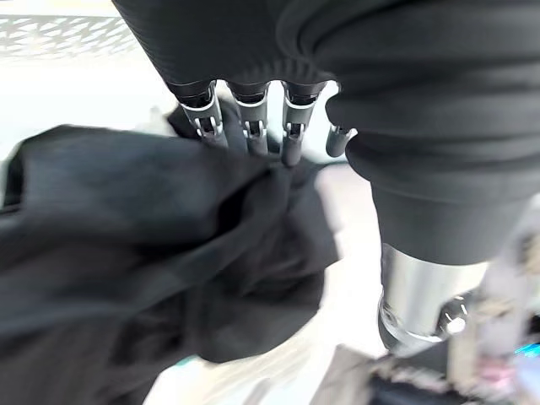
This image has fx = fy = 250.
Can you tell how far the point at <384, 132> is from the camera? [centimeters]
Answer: 6.5 cm
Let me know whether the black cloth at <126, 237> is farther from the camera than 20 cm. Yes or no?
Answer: no
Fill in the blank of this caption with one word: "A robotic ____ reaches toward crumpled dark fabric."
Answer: Hand
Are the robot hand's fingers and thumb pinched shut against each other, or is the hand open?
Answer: The hand is open
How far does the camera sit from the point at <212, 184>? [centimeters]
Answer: 15.9 cm
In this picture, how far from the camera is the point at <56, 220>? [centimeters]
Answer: 13.5 cm
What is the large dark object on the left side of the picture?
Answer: A piece of black cloth
